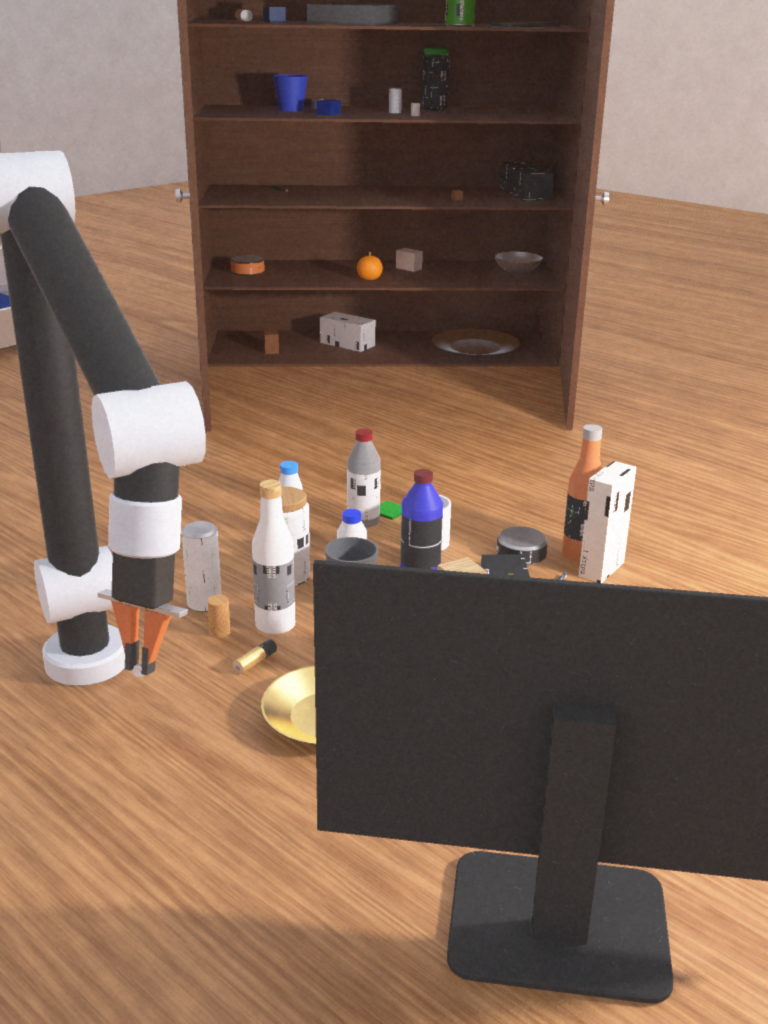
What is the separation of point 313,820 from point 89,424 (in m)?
1.35

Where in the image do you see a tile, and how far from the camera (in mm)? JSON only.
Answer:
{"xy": [390, 510], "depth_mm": 1969}

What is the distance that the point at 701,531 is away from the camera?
1925mm

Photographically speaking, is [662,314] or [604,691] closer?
[604,691]

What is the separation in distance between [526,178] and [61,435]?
1.64 metres

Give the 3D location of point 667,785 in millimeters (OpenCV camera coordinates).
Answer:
(266, 257, 1013)

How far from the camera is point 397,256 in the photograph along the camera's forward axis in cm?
281.0

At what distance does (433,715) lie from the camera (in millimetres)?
1016

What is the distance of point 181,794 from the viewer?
1.28 m

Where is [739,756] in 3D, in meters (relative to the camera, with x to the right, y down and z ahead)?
(0.325, 0.224, 0.987)

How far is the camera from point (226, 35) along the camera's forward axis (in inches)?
104.01

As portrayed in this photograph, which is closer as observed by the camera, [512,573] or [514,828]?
[514,828]

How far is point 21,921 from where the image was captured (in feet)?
3.63

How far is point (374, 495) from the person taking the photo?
6.231ft

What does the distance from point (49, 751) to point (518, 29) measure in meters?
1.87

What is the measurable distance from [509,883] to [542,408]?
148.4cm

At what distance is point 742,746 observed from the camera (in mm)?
982
